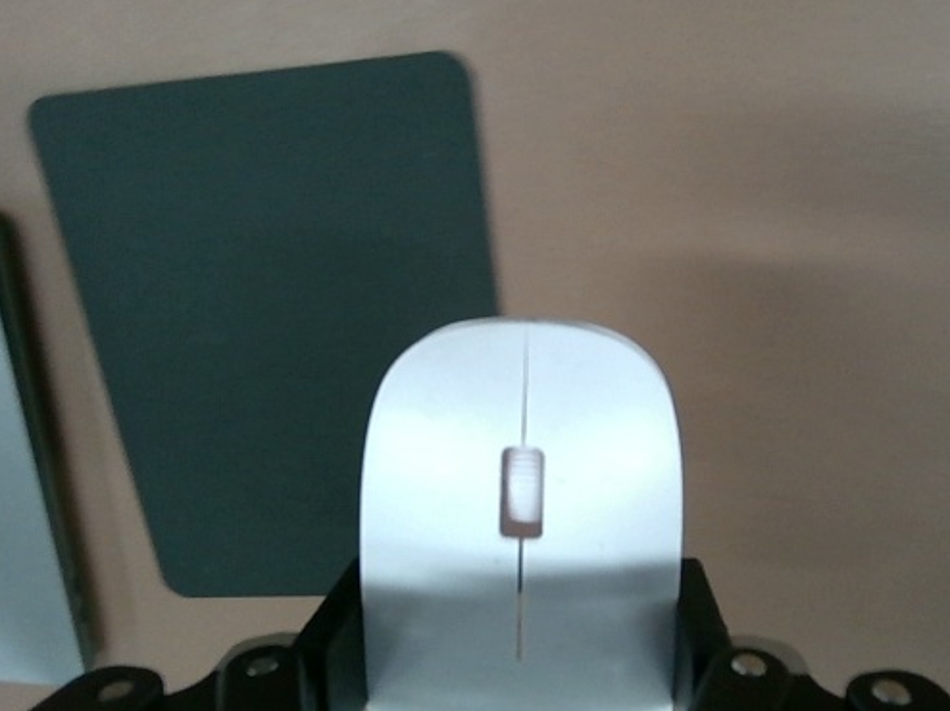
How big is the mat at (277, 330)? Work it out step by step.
Actual size ≈ 20.5 cm
Opposite edges: (247, 74), (308, 593)
Size in pixels = √((308 - 247)² + (593 - 74)²) = 523 px
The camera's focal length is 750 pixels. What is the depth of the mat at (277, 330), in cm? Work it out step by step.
Distance = focal length × actual size / size in pixels = 750 × 20.5 / 523 = 29.4 cm
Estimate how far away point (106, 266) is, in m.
0.275
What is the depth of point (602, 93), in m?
0.243
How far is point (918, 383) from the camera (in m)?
0.263
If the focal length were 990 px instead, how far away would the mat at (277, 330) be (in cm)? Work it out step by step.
Distance = focal length × actual size / size in pixels = 990 × 20.5 / 523 = 38.8 cm
